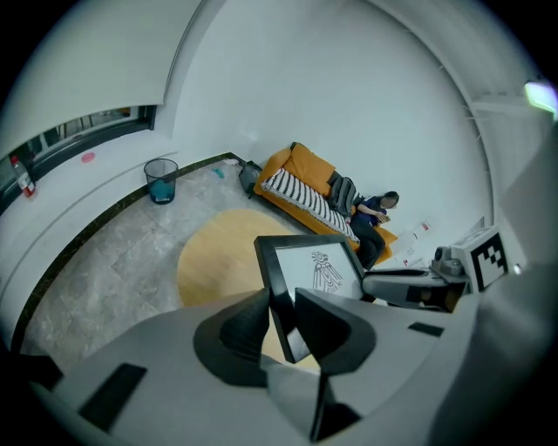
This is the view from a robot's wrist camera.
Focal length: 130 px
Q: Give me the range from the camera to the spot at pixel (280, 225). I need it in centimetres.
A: 63.1 cm
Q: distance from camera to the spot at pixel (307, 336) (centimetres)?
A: 8.2 cm
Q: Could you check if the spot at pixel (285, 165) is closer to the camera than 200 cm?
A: yes
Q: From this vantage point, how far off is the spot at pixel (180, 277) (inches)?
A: 11.4 in
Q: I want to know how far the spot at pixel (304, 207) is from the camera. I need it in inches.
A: 45.3 in
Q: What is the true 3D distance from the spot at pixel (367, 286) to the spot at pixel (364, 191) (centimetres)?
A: 179.0 cm
